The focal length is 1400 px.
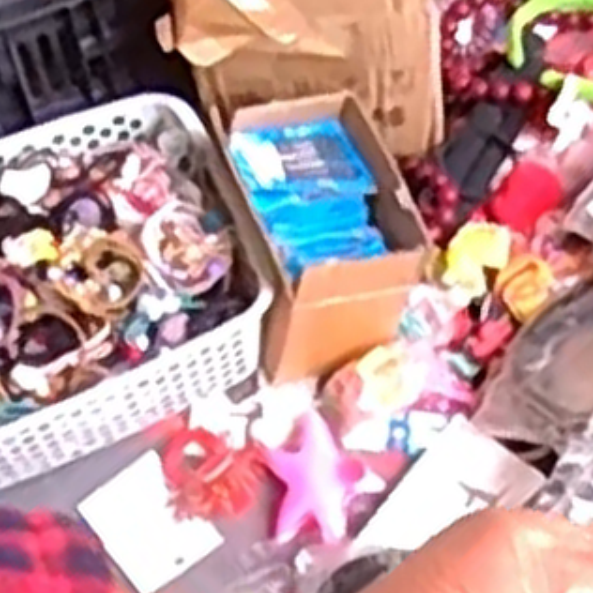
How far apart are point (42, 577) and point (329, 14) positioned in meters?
0.563

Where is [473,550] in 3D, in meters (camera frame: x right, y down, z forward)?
(0.036, 0.051, 0.286)

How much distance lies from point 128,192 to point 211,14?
139 mm

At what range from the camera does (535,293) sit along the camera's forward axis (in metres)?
0.900

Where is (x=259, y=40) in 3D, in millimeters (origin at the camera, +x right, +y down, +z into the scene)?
(-22, -152, 818)

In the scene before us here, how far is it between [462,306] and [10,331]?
28.5 cm

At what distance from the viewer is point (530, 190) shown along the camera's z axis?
93.9cm

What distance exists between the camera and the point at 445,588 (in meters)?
0.282

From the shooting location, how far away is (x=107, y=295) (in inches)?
33.05

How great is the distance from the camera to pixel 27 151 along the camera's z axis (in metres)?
0.911

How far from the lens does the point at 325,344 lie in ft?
2.841

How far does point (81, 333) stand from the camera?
83.2 centimetres

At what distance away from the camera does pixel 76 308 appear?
836 mm

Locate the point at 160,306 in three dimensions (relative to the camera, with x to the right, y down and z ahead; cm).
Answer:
(-8.1, 0.6, 83.6)

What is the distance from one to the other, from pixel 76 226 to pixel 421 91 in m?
0.233

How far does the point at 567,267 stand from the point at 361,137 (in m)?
0.161

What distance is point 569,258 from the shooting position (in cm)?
91.0
